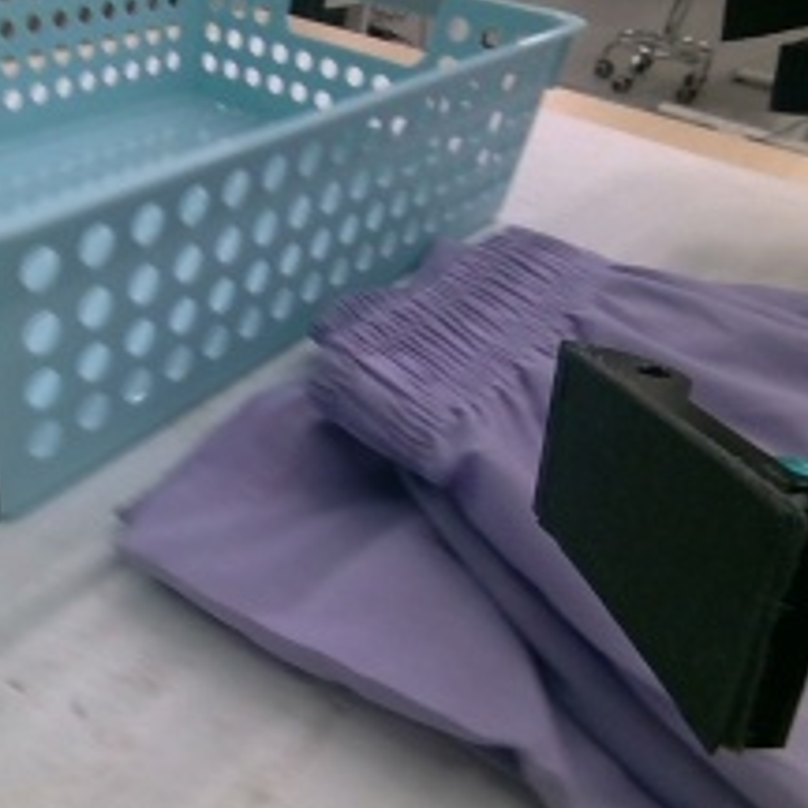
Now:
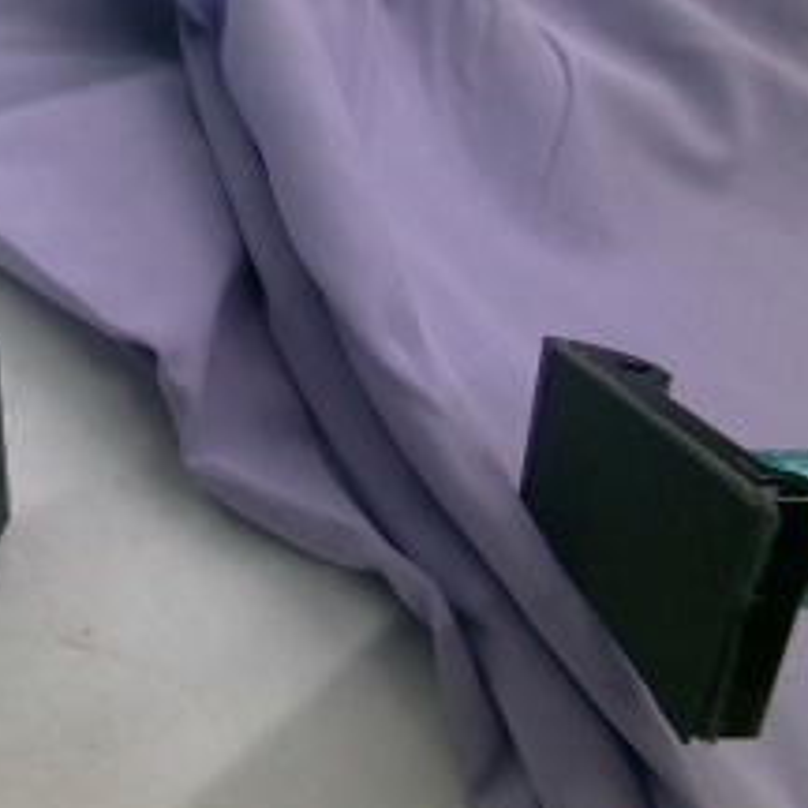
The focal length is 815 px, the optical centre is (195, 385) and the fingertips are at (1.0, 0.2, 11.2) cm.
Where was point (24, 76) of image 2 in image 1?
[320, 542]
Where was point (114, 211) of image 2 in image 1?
[436, 642]
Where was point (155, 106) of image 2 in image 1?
[421, 549]
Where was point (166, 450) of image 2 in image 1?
out of view
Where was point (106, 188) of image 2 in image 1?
[423, 624]
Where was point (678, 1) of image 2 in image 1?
[742, 383]
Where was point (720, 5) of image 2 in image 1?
[770, 376]
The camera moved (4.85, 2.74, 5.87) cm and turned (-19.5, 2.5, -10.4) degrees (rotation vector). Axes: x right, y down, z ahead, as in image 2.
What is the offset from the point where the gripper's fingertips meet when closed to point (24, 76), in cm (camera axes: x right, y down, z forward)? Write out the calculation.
In image 1: (320, 542)
Lens distortion: small
Corrected for the turn = (320, 542) rotated by (19.5, -2.5, 10.4) degrees = (278, 280)
Disparity in x = 278 - 24 = 254 px
Pixels from centre = 278 - 195 = 83 px
Depth = (focal length × move right - pixels from centre × move ahead) / disparity = (815 × 4.85 - 83 × 5.87) / 254 = (3952.75 - 487.21) / 254 = 3465.54 / 254 = 13.6 cm
Right of the camera = (x - centre x) × depth / focal length = (24 - 195) × 13.6 / 815 = -2.9 cm
Down from the camera = (y - centre y) × depth / focal length = (76 - 385) × 13.6 / 815 = -5.2 cm
Offset = (right, down, depth) - fingertips = (-2.9, -5.2, 13.6) - (1.0, 0.2, 11.2) = (-3.9, -5.4, 2.4) cm
Is that point where the fingertips would close? no
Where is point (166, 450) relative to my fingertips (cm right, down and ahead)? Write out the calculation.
In image 1: out of view, so can't triangulate
Depth ≈ 11.7 cm
Right of the camera = (x - centre x) × depth / focal length = (166 - 195) × 11.7 / 815 = -0.4 cm
Down from the camera = (y - centre y) × depth / focal length = (450 - 385) × 11.7 / 815 = 0.9 cm
Offset = (right, down, depth) - fingertips = (-0.4, 0.9, 11.7) - (1.0, 0.2, 11.2) = (-1.4, 0.7, 0.5) cm
Is that point where the fingertips would close? yes
